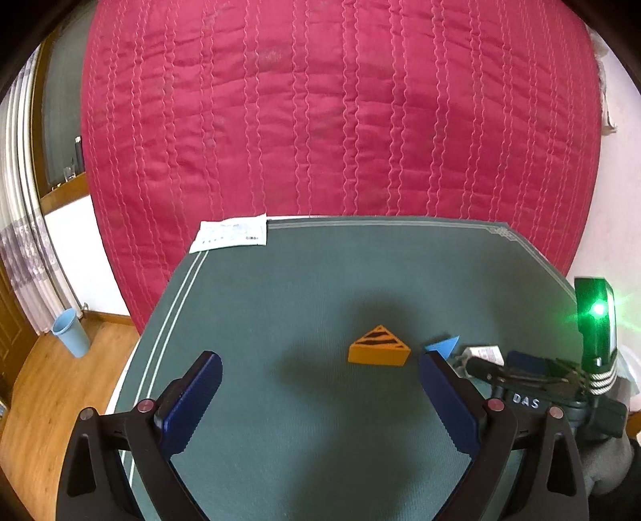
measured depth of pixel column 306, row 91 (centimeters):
39
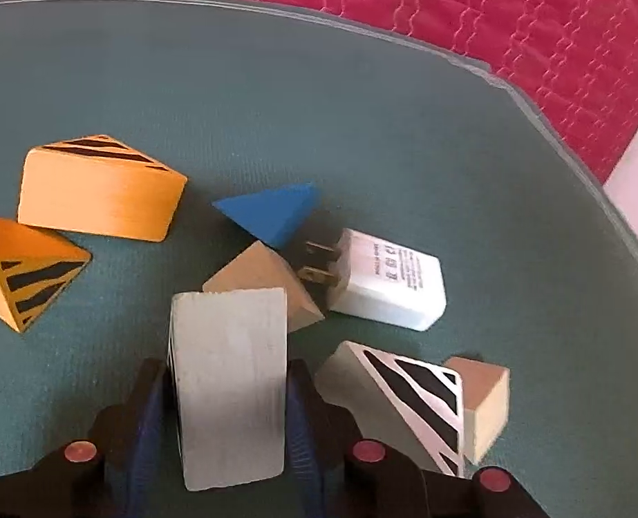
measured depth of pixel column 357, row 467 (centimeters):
8
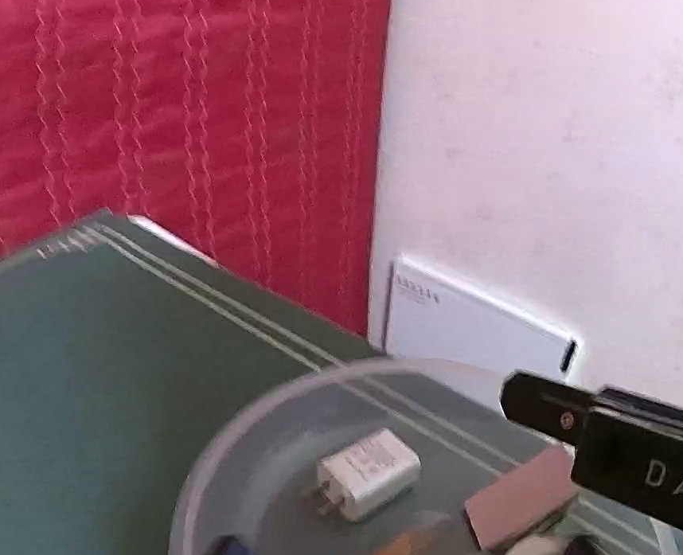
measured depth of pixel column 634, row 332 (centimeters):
67
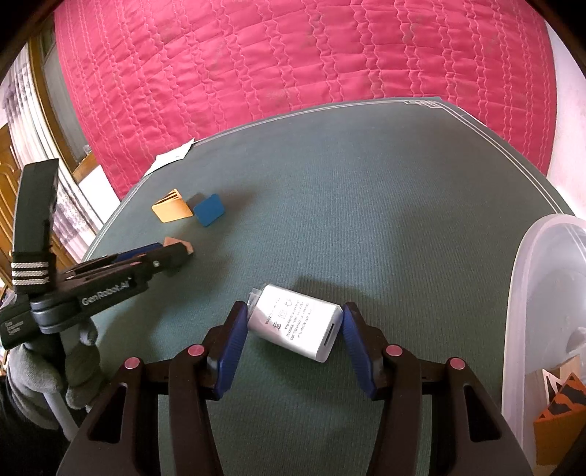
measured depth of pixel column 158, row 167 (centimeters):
48
